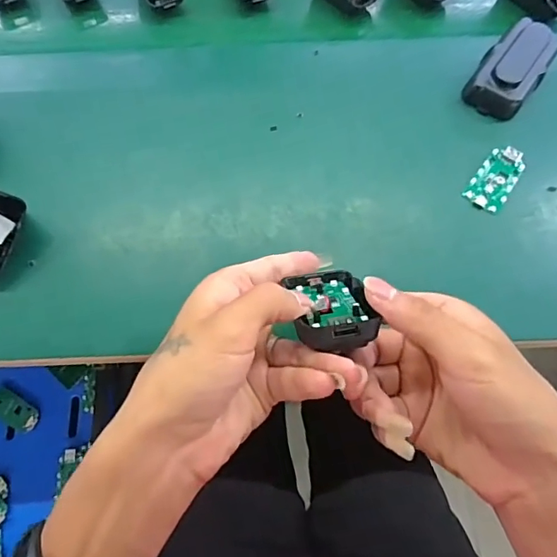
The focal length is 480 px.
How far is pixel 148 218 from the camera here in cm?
38.9

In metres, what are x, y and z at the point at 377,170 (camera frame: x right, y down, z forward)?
(0.083, -0.096, 0.415)

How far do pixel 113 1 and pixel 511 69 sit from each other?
0.482 meters

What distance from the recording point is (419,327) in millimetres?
238

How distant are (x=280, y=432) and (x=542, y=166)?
0.402 meters

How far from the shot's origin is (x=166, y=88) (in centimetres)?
44.5

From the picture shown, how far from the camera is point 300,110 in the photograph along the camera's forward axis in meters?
0.428

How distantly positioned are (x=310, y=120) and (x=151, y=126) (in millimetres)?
147

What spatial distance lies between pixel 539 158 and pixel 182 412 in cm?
37.9

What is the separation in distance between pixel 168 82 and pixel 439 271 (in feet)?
1.001

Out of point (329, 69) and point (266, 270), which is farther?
point (329, 69)

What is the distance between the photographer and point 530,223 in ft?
1.365

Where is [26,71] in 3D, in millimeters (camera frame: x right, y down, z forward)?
(-254, -210, 443)

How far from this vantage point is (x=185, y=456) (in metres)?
0.225

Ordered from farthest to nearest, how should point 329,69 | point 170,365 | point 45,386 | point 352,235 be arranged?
point 45,386 > point 329,69 > point 352,235 > point 170,365

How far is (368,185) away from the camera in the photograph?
411 millimetres

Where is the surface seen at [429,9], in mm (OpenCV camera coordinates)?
(156, -286, 495)

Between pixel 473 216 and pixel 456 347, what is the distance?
8.55 inches

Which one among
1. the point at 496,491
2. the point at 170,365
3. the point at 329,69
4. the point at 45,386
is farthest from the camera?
the point at 45,386

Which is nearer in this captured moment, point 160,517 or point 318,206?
point 160,517

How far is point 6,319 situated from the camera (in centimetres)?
35.6

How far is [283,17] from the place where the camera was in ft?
1.604

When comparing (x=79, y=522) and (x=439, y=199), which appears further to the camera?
(x=439, y=199)
